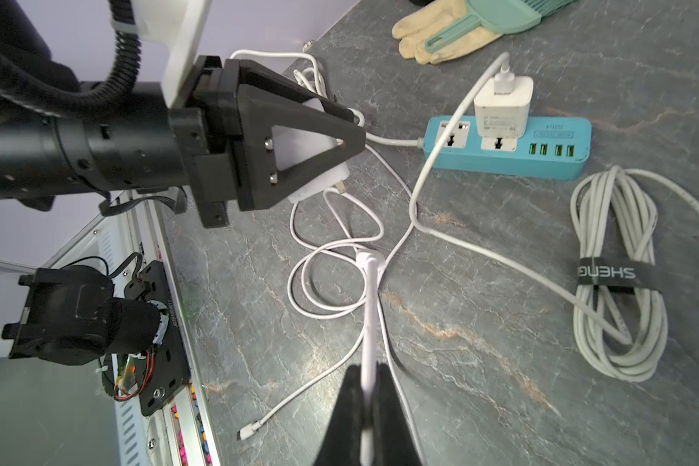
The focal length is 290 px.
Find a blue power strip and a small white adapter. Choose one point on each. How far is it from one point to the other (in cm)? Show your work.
Blue power strip: at (549, 154), depth ~ 27.4 cm
Small white adapter: at (504, 96), depth ~ 24.8 cm
Difference in the image plane ~ 7.0 cm
Depth difference = 27.4 - 24.8 = 2.6 cm
Straight-line distance = sqrt(difference in the image plane**2 + depth difference**2) = sqrt(7.0**2 + 2.6**2) = 7.5 cm
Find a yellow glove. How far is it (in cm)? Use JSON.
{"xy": [447, 10], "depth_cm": 42.4}
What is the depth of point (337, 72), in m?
0.473
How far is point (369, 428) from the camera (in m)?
0.074
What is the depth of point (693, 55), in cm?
28.5
